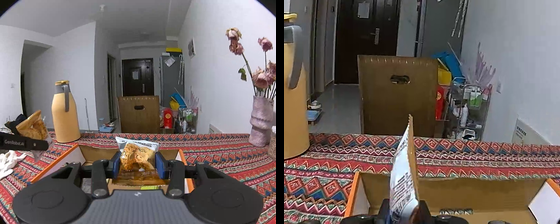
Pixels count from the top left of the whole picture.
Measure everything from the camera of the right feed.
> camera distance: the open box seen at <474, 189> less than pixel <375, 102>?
yes
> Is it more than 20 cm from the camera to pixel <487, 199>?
yes
